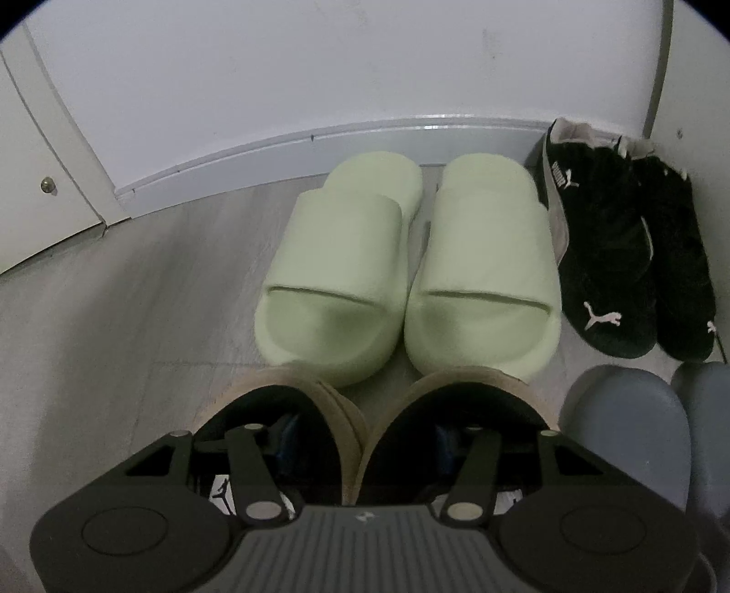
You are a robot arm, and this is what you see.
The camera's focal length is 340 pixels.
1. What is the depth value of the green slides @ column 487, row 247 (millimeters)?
211 millimeters
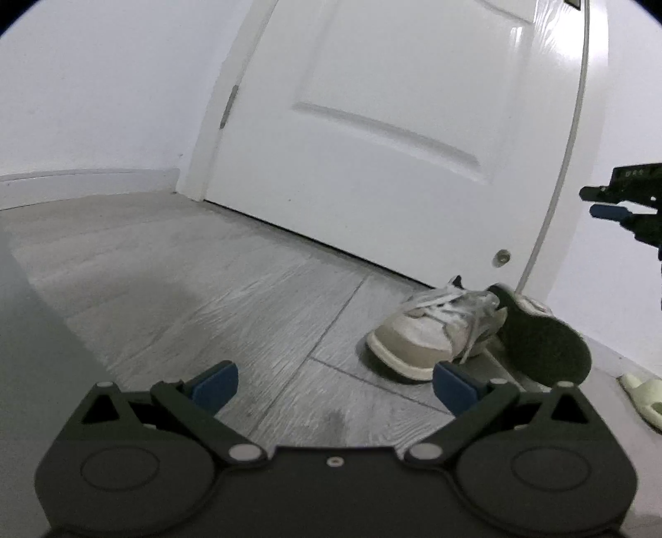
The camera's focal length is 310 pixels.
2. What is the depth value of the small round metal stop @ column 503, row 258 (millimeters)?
576 millimeters
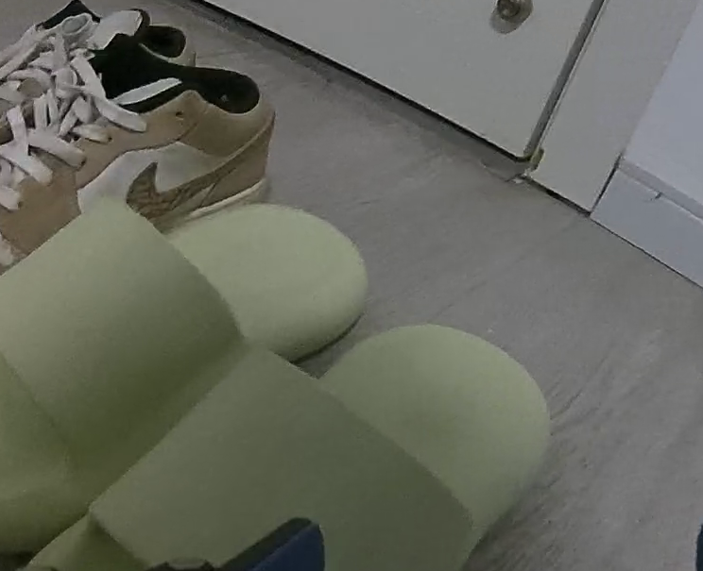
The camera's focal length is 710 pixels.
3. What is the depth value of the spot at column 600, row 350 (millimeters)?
408 millimeters
